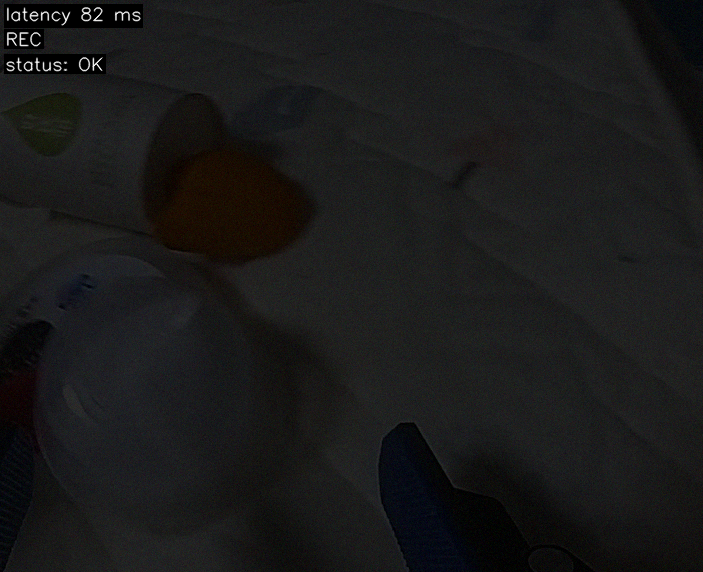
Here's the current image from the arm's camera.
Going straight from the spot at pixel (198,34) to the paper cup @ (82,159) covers 7.2 inches.
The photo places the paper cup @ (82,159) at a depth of 7.9 inches.
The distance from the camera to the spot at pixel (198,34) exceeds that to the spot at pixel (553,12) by 2.8 inches.
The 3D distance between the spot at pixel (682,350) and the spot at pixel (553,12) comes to 7.4 inches.
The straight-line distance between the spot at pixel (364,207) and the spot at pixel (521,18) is 5.5 inches.
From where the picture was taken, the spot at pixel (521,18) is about 11.1 inches away.
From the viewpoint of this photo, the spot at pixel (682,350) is 6.4 inches away.
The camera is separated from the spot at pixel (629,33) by 10.1 inches.
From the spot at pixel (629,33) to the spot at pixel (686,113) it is 2.1 inches.
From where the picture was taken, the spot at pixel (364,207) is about 8.7 inches away.
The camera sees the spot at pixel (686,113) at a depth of 9.1 inches.
